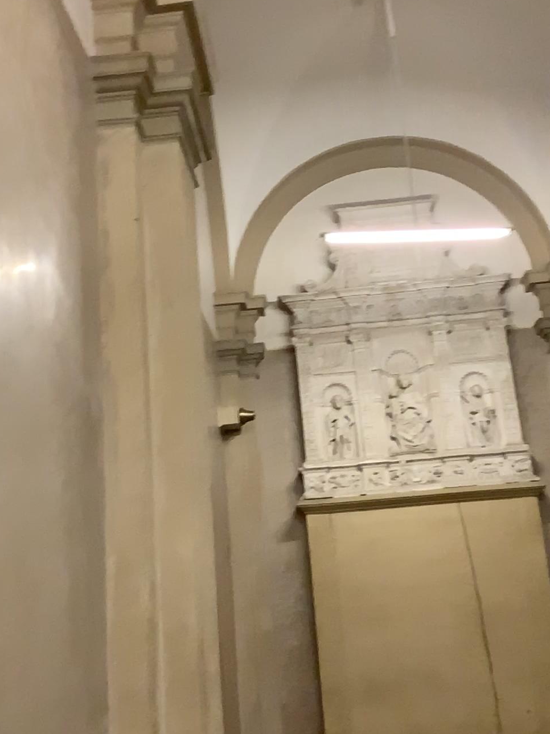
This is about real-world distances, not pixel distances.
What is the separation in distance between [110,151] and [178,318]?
0.86 metres

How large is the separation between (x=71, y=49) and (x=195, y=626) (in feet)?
8.56

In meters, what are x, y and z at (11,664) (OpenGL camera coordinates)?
(-0.75, -0.84, -2.61)

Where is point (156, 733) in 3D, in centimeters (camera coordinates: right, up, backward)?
(-47, -147, -368)

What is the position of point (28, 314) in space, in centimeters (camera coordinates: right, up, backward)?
(-83, 18, -306)

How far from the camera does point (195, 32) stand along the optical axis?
4680 millimetres

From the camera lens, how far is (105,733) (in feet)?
11.4

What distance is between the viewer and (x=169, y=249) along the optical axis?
14.3 ft

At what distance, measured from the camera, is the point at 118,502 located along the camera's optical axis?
386 cm

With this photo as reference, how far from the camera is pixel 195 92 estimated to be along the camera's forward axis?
463 cm

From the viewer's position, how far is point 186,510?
4019 millimetres

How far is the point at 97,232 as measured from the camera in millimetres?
4146

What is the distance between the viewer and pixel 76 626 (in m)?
3.38

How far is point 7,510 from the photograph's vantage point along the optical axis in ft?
8.78
